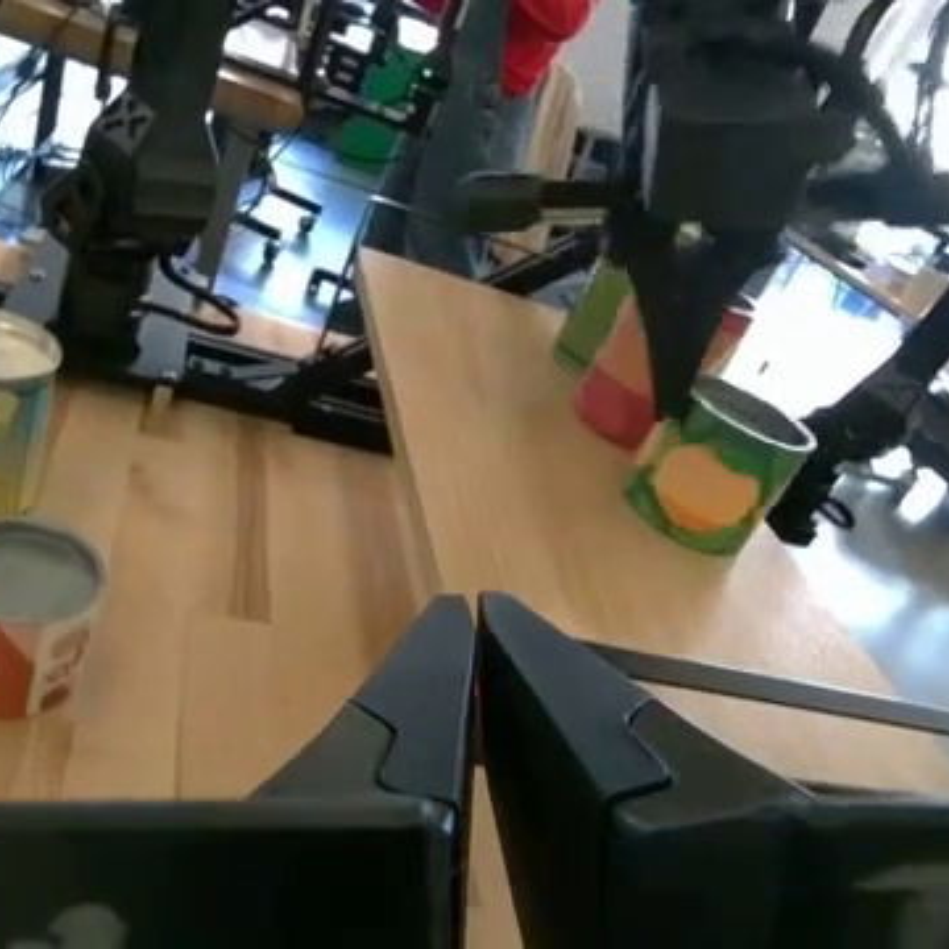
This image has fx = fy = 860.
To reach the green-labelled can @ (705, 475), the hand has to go right.
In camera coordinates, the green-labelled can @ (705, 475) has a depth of 37 cm.
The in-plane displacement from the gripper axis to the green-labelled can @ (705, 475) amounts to 12 cm right and 7 cm down.
